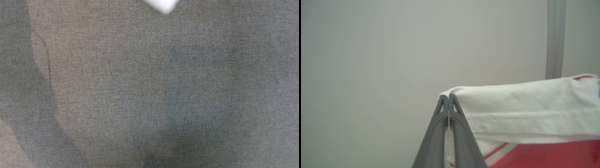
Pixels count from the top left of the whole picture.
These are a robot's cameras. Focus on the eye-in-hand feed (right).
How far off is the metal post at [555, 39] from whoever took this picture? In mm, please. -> roughly 357 mm
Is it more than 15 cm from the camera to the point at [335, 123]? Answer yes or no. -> yes
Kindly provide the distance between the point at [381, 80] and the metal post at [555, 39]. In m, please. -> roughly 0.540 m
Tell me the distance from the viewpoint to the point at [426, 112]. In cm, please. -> roughly 32.7 cm
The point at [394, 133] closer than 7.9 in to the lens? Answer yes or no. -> no
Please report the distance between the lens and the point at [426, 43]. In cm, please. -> roughly 28.6 cm
